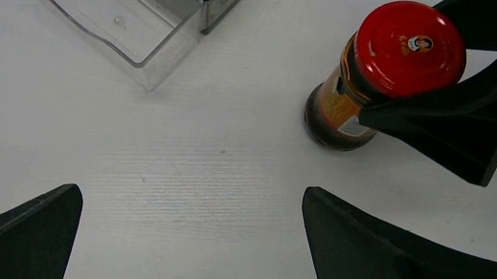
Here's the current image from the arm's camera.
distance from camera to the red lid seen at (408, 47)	21.5 centimetres
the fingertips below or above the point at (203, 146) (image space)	Below
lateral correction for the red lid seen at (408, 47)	Right by 12.3 centimetres
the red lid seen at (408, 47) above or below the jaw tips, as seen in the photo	Above
